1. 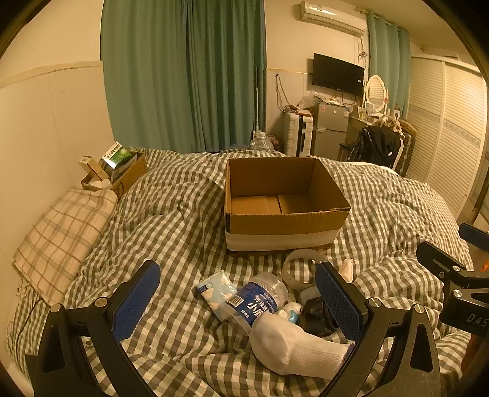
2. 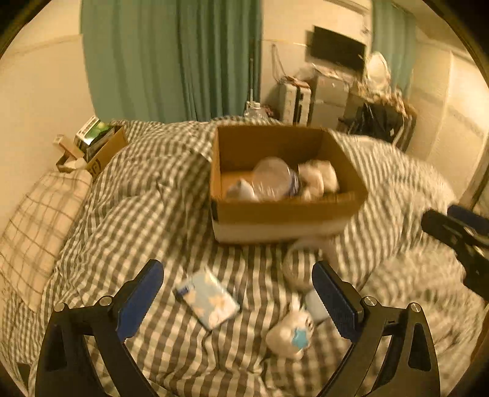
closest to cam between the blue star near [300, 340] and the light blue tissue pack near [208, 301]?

The blue star.

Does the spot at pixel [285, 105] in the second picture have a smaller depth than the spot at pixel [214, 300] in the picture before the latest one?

No.

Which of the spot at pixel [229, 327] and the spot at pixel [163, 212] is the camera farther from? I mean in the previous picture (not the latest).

The spot at pixel [163, 212].

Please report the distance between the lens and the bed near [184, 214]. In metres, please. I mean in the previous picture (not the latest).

0.280 m.

